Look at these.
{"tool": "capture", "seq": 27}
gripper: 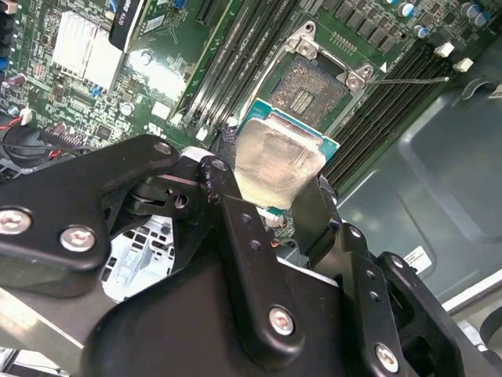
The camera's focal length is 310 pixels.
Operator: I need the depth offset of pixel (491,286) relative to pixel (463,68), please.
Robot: -6.5 centimetres.
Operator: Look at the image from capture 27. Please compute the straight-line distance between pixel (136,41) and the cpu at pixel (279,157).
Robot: 10.9 centimetres.
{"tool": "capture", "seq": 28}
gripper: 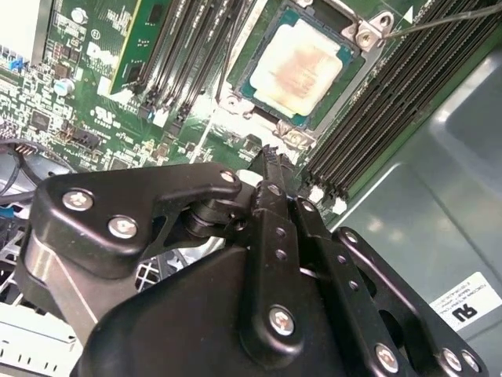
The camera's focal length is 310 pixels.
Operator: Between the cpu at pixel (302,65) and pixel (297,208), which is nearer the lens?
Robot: Pixel (297,208).
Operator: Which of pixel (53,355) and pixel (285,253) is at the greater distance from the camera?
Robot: Pixel (53,355).
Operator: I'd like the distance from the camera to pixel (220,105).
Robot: 19.3 centimetres.
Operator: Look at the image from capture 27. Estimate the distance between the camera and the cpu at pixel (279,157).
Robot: 14.3 centimetres.
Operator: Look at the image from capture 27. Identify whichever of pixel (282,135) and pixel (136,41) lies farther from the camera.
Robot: Pixel (136,41).
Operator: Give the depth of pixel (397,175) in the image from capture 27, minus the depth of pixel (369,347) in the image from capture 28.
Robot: 18.7 centimetres.
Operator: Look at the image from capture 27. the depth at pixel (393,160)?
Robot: 26.5 centimetres.
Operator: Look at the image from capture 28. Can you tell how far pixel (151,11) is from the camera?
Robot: 15.0 centimetres.
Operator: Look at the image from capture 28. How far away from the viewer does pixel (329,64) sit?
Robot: 17.6 centimetres.
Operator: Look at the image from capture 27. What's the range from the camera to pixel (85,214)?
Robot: 6.6 centimetres.
